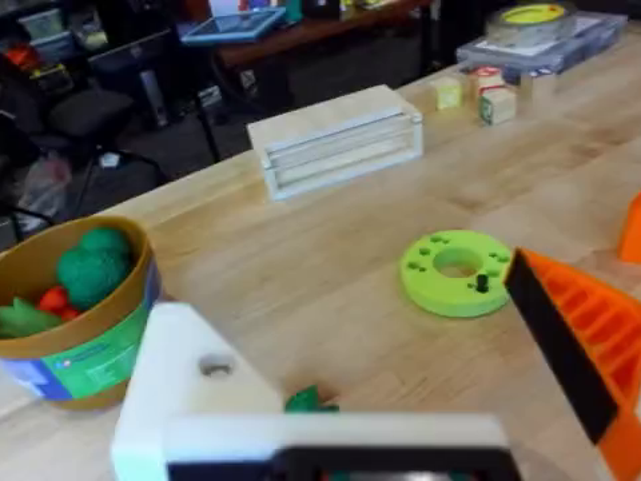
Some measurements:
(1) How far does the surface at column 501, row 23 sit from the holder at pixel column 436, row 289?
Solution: Approximately 49.4 cm
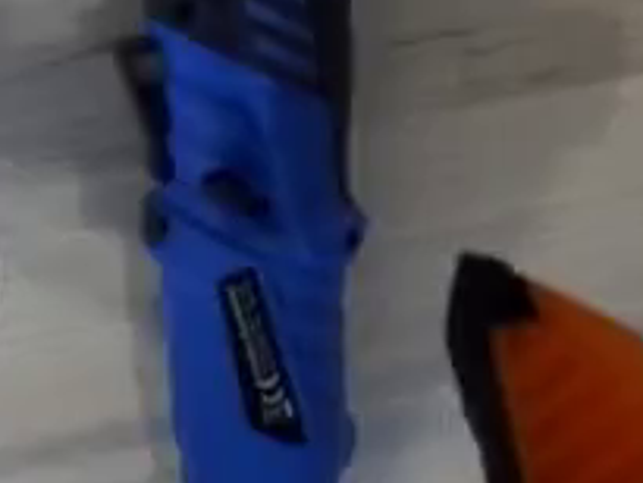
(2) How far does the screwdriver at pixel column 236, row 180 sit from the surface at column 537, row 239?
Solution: Approximately 10.7 cm
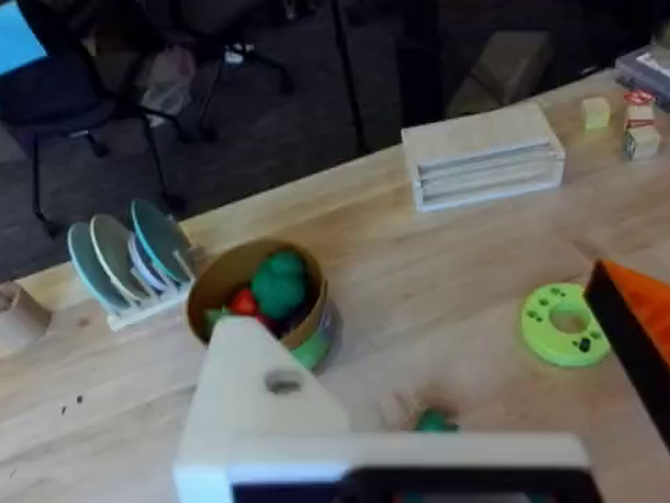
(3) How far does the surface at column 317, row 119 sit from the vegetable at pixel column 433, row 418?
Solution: Approximately 215.0 cm
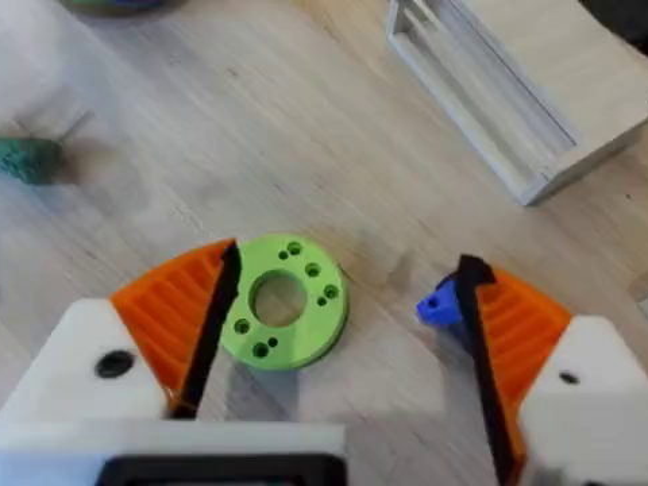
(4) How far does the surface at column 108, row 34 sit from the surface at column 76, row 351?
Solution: Approximately 33.9 cm
